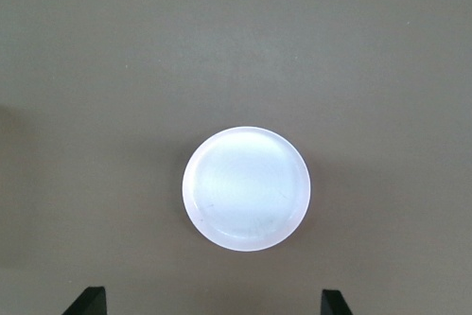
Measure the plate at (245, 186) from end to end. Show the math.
Actual size ≈ 18.4 cm
Endpoints: (183, 189), (309, 189)
Size in the image = 309 − 183 = 126 px
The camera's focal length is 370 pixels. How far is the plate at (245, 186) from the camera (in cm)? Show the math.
Depth = focal length × actual size / size in the image = 370 × 18.4 / 126 = 54.0 cm
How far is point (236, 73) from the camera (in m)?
0.52
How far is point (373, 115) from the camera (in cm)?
52.7
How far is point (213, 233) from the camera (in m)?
0.55
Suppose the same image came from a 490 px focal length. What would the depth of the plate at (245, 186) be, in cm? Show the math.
Depth = focal length × actual size / size in the image = 490 × 18.4 / 126 = 71.6 cm
